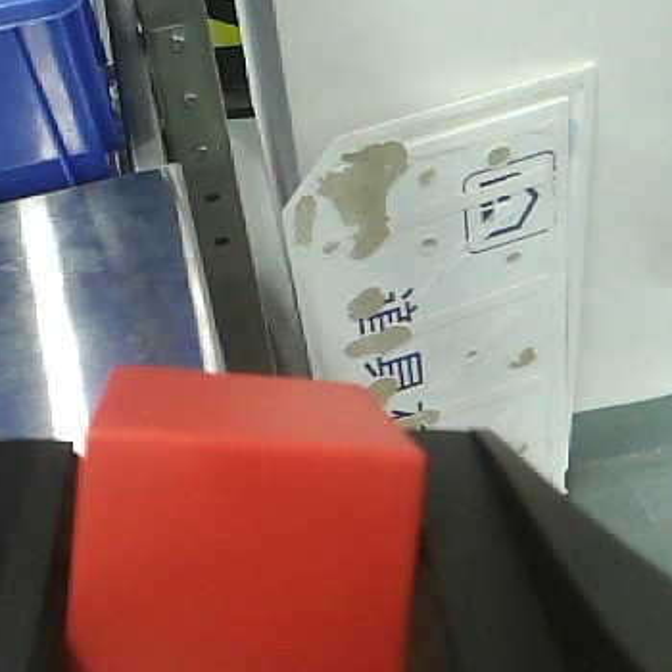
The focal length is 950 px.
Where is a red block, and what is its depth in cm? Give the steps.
Location: (244, 542)
Edges: (75, 546), (412, 571)
Span in the image = √((412 − 75)² + (571 − 546)²) = 338 px
Actual span ≈ 3.3 cm
Depth = focal length × actual span ÷ span in the image = 950 × 3.3 ÷ 338 = 9.3 cm
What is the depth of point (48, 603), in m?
0.084
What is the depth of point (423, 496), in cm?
9.6
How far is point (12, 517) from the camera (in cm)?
9.5
